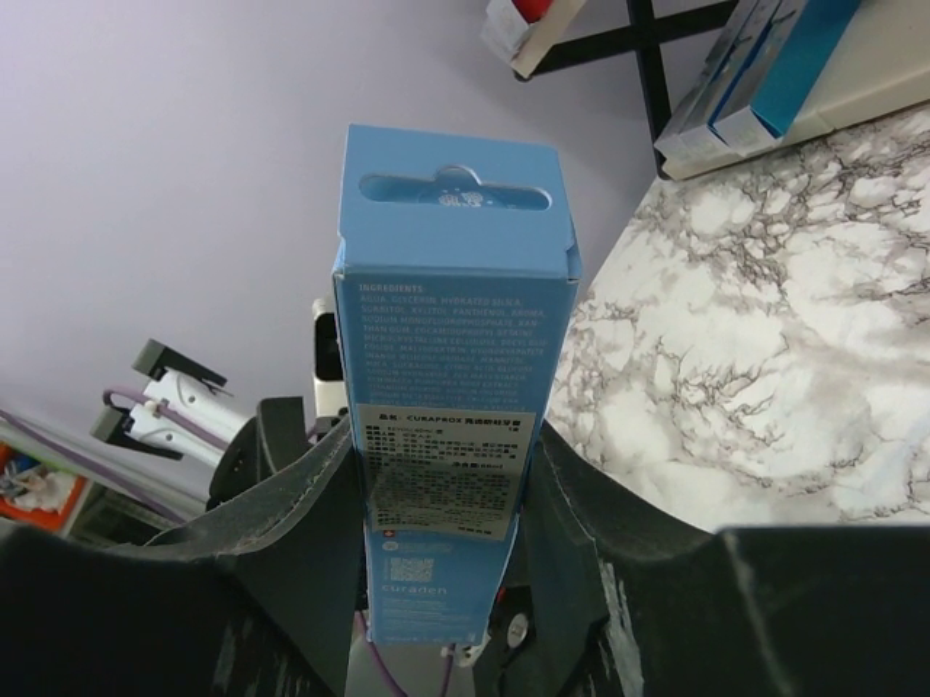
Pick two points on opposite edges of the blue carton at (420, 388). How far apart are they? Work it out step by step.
Actual size: about 3.5 cm
Edges: (345, 381), (545, 400)
Size in pixels = sqrt((545 - 345)^2 + (400 - 381)^2) = 201 px
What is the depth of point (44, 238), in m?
0.702
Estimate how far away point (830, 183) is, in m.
0.412
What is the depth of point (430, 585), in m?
0.152
